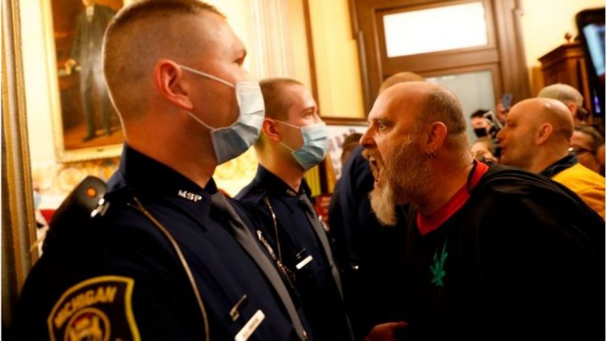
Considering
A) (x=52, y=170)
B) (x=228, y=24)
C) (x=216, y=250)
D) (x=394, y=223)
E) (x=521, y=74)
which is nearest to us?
(x=216, y=250)

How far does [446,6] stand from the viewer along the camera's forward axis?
7340 millimetres

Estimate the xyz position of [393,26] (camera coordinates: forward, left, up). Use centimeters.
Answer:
(745, -120, 193)

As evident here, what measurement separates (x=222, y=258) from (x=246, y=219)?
44 centimetres

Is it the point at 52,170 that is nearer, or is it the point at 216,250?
the point at 216,250

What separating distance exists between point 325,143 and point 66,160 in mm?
3665

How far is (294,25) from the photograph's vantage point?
21.6 ft

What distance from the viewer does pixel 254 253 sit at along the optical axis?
4.57 feet

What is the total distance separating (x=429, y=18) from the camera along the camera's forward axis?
7367 millimetres

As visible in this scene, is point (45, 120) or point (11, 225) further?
point (45, 120)

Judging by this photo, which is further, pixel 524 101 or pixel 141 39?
pixel 524 101

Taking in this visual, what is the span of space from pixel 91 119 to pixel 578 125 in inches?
167

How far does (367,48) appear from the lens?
24.2 feet

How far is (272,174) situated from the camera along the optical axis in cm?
237

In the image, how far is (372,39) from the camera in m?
7.37

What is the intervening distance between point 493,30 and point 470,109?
106cm

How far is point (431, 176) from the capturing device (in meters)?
2.00

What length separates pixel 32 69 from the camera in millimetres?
5367

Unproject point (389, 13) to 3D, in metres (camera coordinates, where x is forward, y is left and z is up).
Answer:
(7.42, -1.16, 2.09)

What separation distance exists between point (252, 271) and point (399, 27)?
6.63 m

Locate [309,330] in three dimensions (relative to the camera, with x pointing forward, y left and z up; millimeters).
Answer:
(1462, -16, -420)

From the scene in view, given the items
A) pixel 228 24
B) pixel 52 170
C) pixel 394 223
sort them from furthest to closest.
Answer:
pixel 52 170
pixel 394 223
pixel 228 24

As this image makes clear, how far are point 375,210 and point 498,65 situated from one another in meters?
5.70
